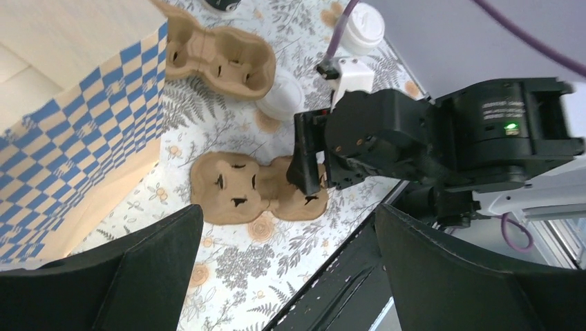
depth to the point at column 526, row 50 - 57 cm
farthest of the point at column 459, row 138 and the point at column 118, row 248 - the point at column 459, row 138
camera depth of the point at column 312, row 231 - 47 cm
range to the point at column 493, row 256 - 8 cm
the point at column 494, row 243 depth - 65 cm
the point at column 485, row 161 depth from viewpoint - 22 cm
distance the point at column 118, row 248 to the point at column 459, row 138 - 24 cm
